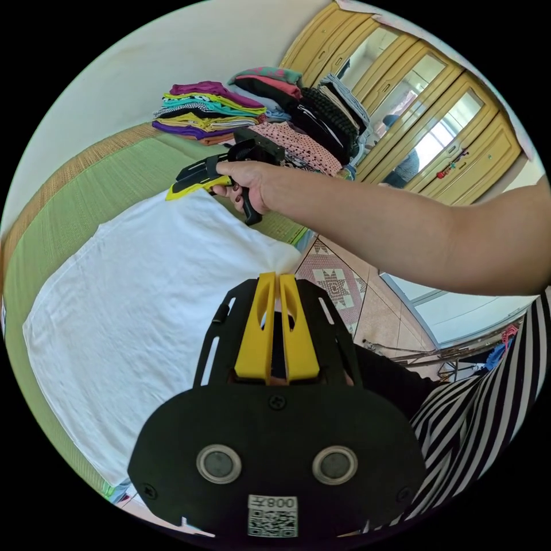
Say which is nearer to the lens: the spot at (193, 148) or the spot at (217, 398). The nearer one is the spot at (217, 398).
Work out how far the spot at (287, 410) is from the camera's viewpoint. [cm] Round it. 5 centimeters from the camera.
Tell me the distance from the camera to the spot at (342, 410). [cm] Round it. I'd estimate 4 centimeters.
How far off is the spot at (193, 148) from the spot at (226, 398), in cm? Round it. Straight line: 121 centimeters.
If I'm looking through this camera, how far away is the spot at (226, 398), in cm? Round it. Approximately 5 centimeters.
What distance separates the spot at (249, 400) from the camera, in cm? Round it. About 5 centimeters.
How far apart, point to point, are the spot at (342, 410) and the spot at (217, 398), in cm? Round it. Roughly 5 centimeters.
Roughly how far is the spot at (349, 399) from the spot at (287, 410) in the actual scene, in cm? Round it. Close to 2 centimeters.
